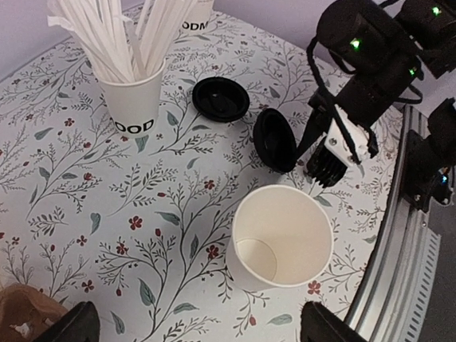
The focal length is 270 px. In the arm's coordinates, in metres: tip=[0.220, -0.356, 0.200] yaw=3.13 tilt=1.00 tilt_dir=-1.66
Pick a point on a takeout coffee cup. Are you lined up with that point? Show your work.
Takeout coffee cup: pixel (281, 237)
Spot straight below the gripper: (180, 327)
Error right in the image: about 0.105 m
Error up in the image: about 0.090 m
Image right, in the arm's axes = (cos(yaw), sin(yaw)) = (cos(3.13), sin(3.13)) = (-1.000, 0.012)
Image up, in the arm's axes = (-sin(yaw), cos(yaw)) = (-0.012, -1.000)
Move = error right * image right + error up * image up = 0.105 * (-1.000, 0.012) + 0.090 * (-0.012, -1.000) = (-0.106, -0.089) m
New position = tip + move = (0.220, -0.356) + (-0.106, -0.089) = (0.114, -0.445) m
Length of the move = sqrt((-0.106)^2 + (-0.089)^2) = 0.138 m
Lined up (within 0.02 m)? 0.138 >= 0.02, so no
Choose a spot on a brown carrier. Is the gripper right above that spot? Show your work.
Brown carrier: pixel (9, 318)
Spot straight below the gripper: (180, 327)
Error right in the image: about -0.180 m
Error up in the image: about -0.015 m (as if seen from straight overhead; perspective puts the point's pixel above the landing spot)
Image right, in the arm's axes = (cos(yaw), sin(yaw)) = (cos(3.13), sin(3.13)) = (-1.000, 0.012)
Image up, in the arm's axes = (-sin(yaw), cos(yaw)) = (-0.012, -1.000)
Move = error right * image right + error up * image up = -0.180 * (-1.000, 0.012) + (-0.015) * (-0.012, -1.000) = (0.180, 0.013) m
New position = tip + move = (0.220, -0.356) + (0.180, 0.013) = (0.400, -0.343) m
Length of the move = sqrt(0.180^2 + 0.013^2) = 0.180 m
Lined up (within 0.02 m)? 0.180 >= 0.02, so no
